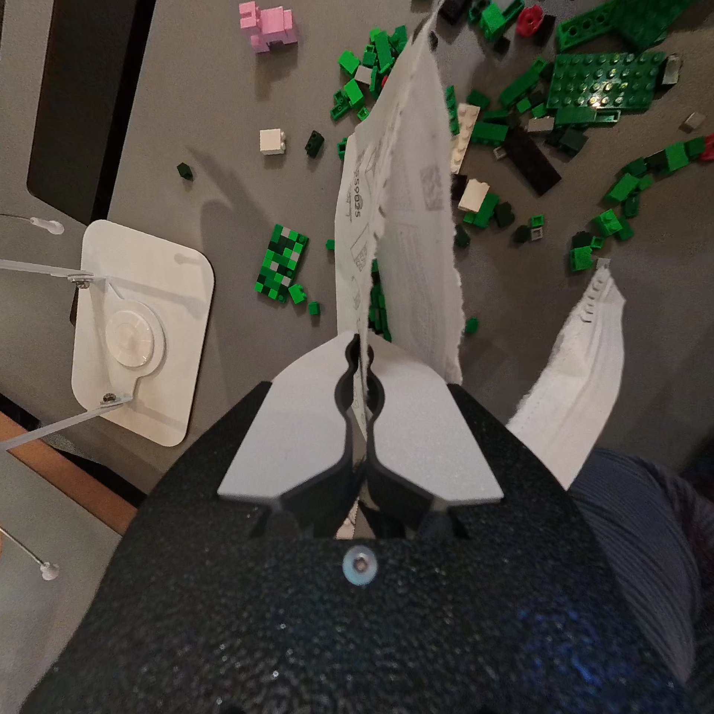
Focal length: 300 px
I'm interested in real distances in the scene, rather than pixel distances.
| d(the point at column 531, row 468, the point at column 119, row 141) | 0.449 meters |
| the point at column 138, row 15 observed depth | 0.277 meters |
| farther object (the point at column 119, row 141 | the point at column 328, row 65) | the point at column 119, row 141 |
